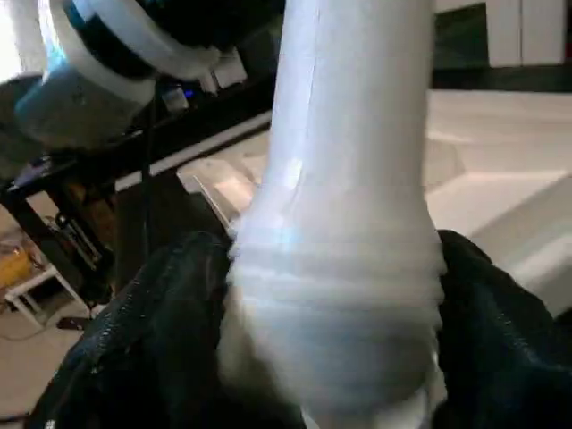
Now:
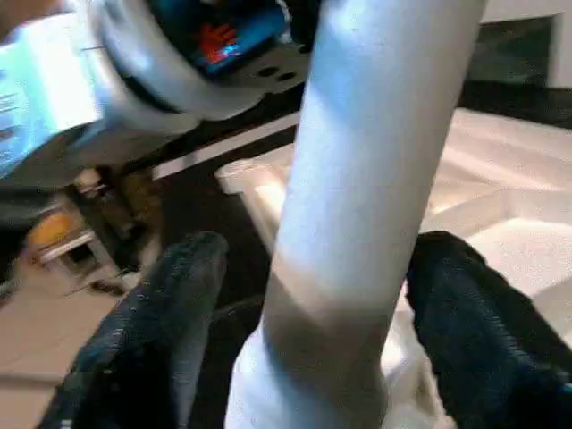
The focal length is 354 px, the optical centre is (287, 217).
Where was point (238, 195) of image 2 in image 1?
[199, 192]
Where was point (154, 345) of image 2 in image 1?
on the gripper
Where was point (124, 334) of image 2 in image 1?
on the gripper
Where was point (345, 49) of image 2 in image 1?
out of view
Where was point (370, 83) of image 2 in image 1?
out of view
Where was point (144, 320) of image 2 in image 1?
on the gripper
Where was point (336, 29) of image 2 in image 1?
out of view
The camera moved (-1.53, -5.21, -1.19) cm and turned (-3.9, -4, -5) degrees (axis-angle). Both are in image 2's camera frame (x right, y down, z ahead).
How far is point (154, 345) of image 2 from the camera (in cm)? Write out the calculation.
Match in image 1: it moves with the camera, so can't triangulate
Depth ≈ 6.1 cm
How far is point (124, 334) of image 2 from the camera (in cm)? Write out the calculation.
Match in image 1: it moves with the camera, so can't triangulate
Depth ≈ 5.9 cm
